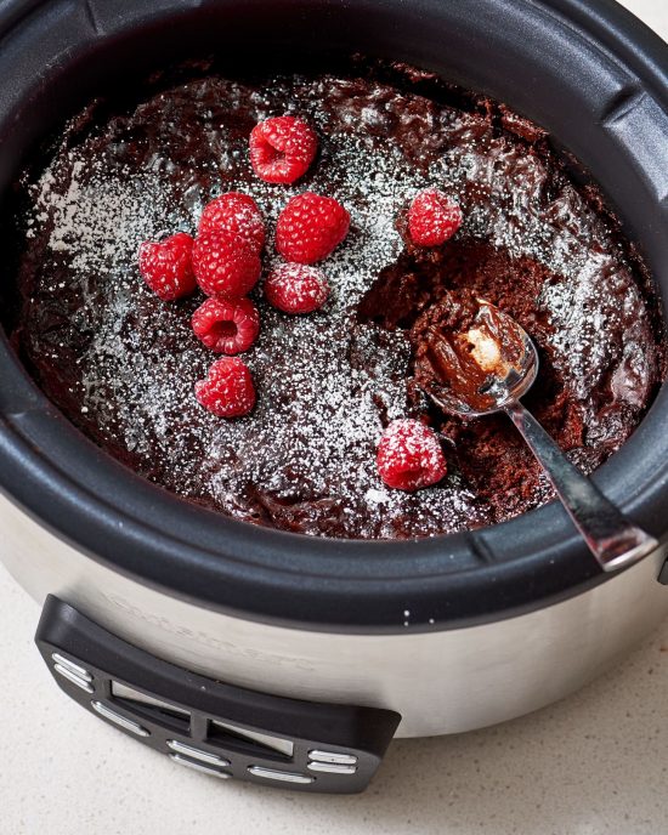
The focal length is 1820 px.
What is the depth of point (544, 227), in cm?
74.4
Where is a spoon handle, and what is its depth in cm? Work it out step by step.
Location: (584, 500)
Edges: (508, 404), (633, 562)
Apparent size = sqrt((633 - 508)**2 + (562 - 404)**2) = 201 px
True size ~ 6.8 cm
Distance = focal length * true size / apparent size = 1820 * 6.8 / 201 = 61.6 cm
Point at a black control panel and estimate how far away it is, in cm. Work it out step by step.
Location: (214, 713)
Edges: (35, 640), (374, 771)
Apparent size = sqrt((374 - 35)**2 + (771 - 640)**2) = 363 px
True size ~ 13.8 cm
Distance = focal length * true size / apparent size = 1820 * 13.8 / 363 = 69.2 cm
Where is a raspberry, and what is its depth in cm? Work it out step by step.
Location: (310, 227)
Edges: (279, 251), (340, 204)
Apparent size = sqrt((340 - 279)**2 + (251 - 204)**2) = 77 px
True size ~ 3.0 cm
Distance = focal length * true size / apparent size = 1820 * 3.0 / 77 = 70.9 cm
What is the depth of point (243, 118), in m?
0.760
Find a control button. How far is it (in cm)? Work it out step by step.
Location: (279, 774)
Edges: (248, 770), (313, 780)
Apparent size = sqrt((313 - 248)**2 + (780 - 770)**2) = 66 px
True size ~ 2.6 cm
Distance = focal length * true size / apparent size = 1820 * 2.6 / 66 = 71.7 cm
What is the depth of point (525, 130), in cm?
75.3
